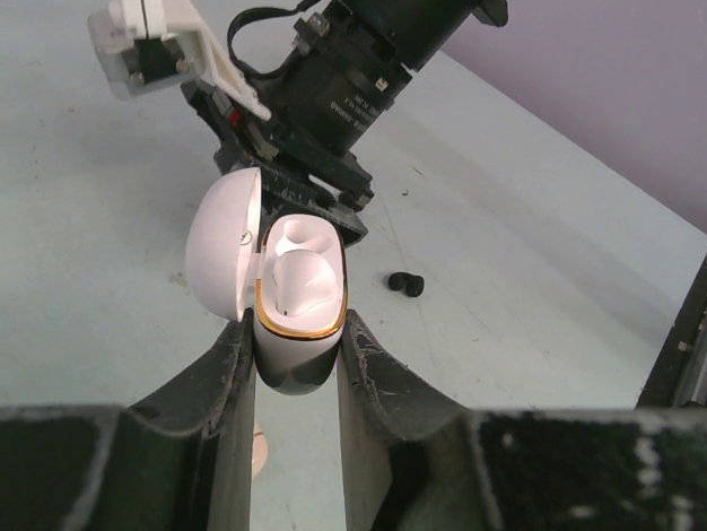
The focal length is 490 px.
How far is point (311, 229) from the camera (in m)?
0.14
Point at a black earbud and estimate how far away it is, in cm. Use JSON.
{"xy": [401, 281], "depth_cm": 36.4}
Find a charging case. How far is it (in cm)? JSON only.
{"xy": [278, 276], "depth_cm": 11.6}
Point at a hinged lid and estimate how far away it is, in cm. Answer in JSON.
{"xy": [225, 228], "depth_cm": 11.1}
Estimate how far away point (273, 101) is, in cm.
24.4
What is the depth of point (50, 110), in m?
0.38
